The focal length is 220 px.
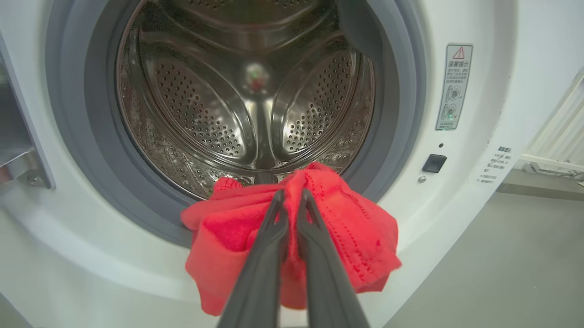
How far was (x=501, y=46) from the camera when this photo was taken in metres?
0.18

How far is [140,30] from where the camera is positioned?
432 millimetres

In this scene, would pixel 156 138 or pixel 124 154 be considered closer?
pixel 124 154

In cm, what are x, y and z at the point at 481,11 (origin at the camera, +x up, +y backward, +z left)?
(13.9, -17.4, -15.6)

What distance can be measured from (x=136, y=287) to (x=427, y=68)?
1.354 ft

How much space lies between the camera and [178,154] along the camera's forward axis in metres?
0.54

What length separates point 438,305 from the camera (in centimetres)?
64.4

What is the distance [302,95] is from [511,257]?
3.617 feet

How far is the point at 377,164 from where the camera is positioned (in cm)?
25.7

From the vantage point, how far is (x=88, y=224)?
23.7cm

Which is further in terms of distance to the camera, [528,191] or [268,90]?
[528,191]

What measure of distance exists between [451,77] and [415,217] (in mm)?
175

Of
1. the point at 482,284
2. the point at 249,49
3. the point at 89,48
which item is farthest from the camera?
the point at 482,284

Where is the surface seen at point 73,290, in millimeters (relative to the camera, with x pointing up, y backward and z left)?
(-145, -266, 280)

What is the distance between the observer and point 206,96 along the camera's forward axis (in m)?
0.53

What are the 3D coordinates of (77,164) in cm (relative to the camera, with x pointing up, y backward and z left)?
(1.2, -19.9, 20.2)

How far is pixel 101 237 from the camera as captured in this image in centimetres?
24.8

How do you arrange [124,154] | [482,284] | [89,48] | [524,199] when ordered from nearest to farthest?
[89,48], [124,154], [482,284], [524,199]

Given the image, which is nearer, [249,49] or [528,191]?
[249,49]

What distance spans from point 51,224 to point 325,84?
54.1cm

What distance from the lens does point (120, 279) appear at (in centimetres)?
26.9

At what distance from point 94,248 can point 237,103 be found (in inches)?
16.06

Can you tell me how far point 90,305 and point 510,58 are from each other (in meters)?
0.56
